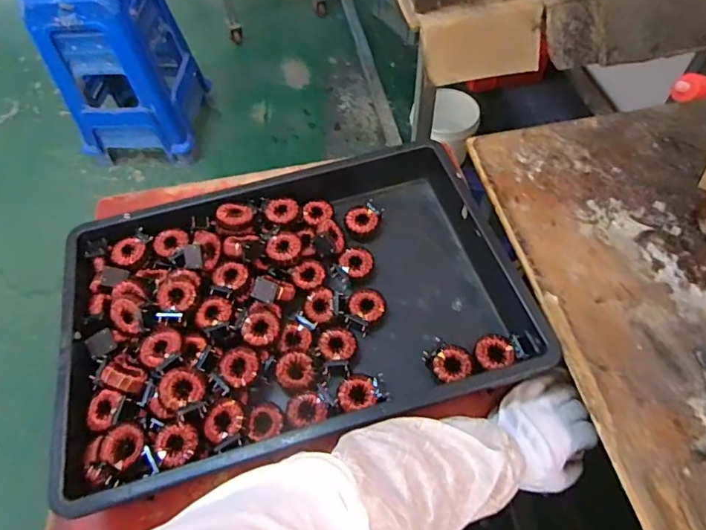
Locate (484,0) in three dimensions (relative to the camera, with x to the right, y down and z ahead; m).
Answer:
(0.247, -0.499, 0.878)

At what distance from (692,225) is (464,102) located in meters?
0.94

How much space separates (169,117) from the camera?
1.52 metres

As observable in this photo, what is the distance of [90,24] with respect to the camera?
1.23 m

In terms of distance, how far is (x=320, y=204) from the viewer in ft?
2.39

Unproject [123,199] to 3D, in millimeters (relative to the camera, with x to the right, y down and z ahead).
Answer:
(-384, -110, 780)

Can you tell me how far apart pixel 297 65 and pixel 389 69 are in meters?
0.37

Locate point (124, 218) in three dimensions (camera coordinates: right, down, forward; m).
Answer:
(-0.323, -0.066, 0.661)

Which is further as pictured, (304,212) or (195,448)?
(304,212)

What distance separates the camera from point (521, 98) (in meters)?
1.71

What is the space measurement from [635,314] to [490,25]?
1.965ft

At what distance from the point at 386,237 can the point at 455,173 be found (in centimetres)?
13.5

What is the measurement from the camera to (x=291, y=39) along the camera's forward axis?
197.2cm

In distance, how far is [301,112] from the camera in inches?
69.45

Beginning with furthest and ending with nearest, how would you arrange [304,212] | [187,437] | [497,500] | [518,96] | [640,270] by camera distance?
[518,96] → [304,212] → [640,270] → [187,437] → [497,500]

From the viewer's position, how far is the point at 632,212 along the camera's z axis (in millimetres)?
646

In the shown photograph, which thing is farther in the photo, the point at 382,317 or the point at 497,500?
the point at 382,317

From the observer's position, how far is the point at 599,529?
84.1cm

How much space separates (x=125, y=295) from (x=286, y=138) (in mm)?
1236

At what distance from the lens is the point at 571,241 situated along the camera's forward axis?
62.4 cm

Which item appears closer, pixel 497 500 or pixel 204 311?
pixel 497 500

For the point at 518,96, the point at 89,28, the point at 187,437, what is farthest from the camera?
the point at 518,96

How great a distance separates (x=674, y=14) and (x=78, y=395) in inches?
45.68
